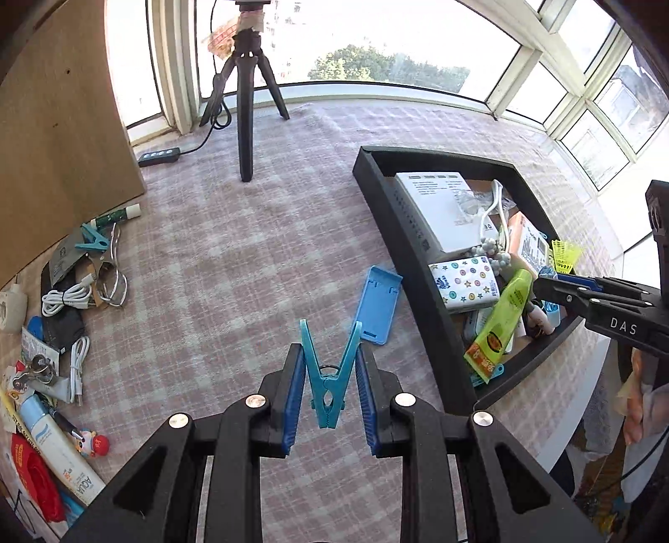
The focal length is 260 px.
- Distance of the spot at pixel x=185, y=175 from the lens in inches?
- about 11.1 inches
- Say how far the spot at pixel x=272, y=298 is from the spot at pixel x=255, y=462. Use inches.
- about 7.5 inches
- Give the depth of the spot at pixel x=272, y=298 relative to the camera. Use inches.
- about 9.4 inches
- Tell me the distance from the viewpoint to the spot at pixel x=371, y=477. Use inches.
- about 7.1 inches
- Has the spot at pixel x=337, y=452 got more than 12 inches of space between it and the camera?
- no
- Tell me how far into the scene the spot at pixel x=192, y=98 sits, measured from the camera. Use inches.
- about 11.2 inches
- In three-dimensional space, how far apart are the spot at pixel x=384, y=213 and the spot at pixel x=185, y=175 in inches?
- about 10.1 inches
